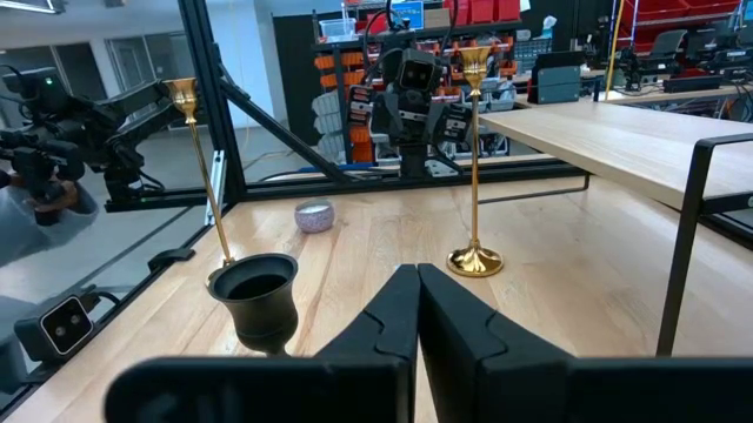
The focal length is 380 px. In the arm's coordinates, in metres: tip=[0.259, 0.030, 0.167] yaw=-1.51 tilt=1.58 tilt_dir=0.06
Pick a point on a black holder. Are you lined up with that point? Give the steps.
Black holder: pixel (254, 302)
Spot straight below the gripper: below the picture
Gap right in the picture ~ -0.053 m
Gap up in the picture ~ 0.013 m
Picture right, in the arm's axes = (cos(yaw), sin(yaw)) = (cos(-1.51), sin(-1.51)) = (0.061, -0.998)
Picture up, in the arm's axes = (-sin(yaw), cos(yaw)) = (0.998, 0.061)
Move = gap right * picture right + gap up * picture up = -0.053 * (0.061, -0.998) + 0.013 * (0.998, 0.061) = (0.010, 0.054) m
Target = tip + move = (0.259, 0.030) + (0.010, 0.054) = (0.269, 0.084) m
Length of the move = sqrt(0.010**2 + 0.054**2) = 0.055 m
Lined up (within 0.02 m)? 0.055 >= 0.02, so no
